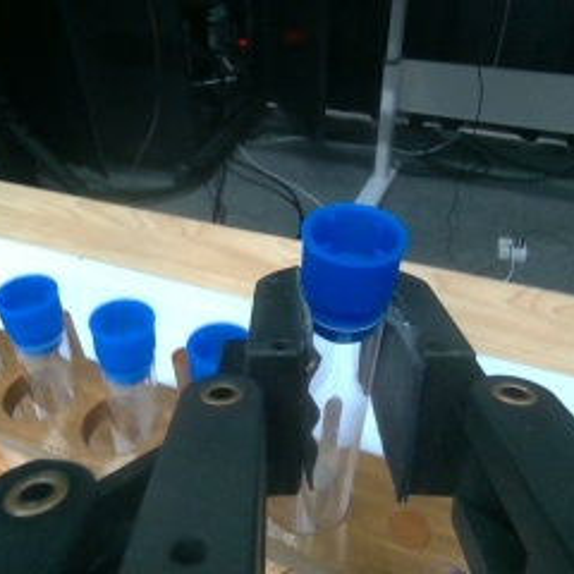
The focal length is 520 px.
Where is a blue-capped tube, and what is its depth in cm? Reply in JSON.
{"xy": [123, 319], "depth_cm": 13.5}
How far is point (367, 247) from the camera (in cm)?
7.2
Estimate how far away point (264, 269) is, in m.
0.385
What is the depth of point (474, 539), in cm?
6.8
